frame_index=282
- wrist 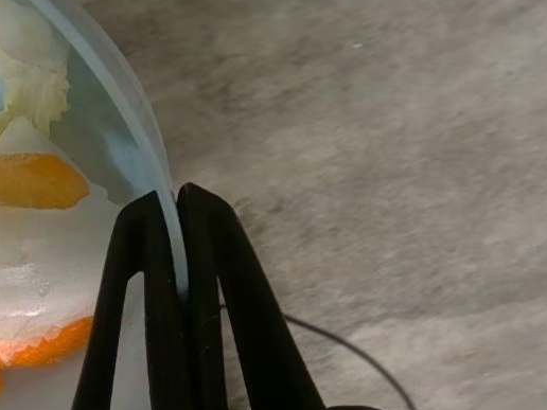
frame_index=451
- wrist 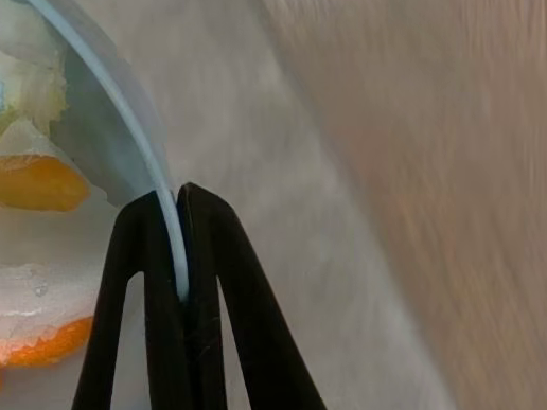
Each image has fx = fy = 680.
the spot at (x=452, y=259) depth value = 72.5 centimetres
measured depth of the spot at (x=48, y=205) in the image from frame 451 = 12.4 centimetres
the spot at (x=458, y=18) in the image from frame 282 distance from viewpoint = 72.2 centimetres
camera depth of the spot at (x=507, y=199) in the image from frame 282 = 82.4 centimetres
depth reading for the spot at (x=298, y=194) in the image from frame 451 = 64.8 centimetres
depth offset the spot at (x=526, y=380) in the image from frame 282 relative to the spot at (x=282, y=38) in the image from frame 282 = 25.9 centimetres
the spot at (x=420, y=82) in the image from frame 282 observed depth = 74.3 centimetres
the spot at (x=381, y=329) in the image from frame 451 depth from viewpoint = 73.0 centimetres
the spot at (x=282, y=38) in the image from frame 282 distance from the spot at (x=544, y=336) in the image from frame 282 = 51.2 centimetres
